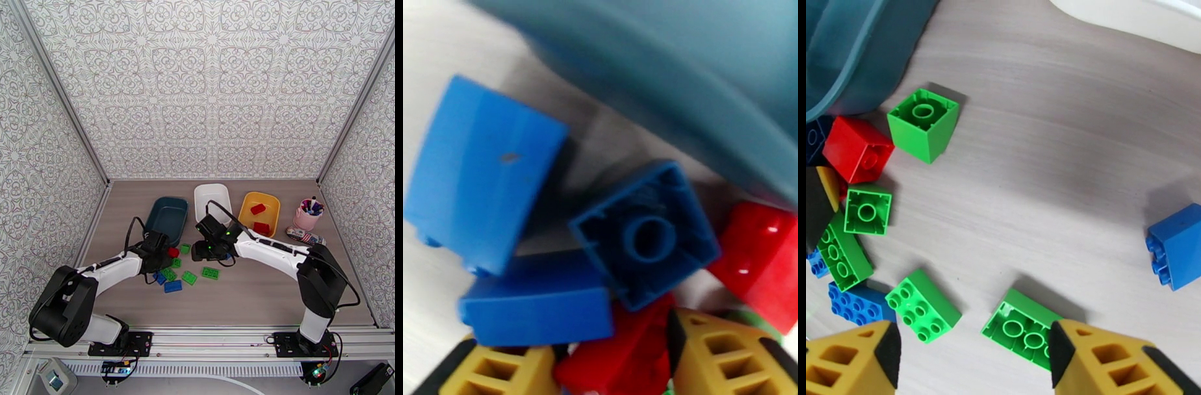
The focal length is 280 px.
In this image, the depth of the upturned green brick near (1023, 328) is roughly 6 in.
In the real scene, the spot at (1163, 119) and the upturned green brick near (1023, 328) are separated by 6 in, point to point.
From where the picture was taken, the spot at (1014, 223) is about 7 in away.
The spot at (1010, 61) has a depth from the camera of 6 in.
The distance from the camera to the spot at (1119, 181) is 6 in.
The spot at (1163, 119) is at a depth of 5 in.
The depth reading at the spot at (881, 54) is 5 in.
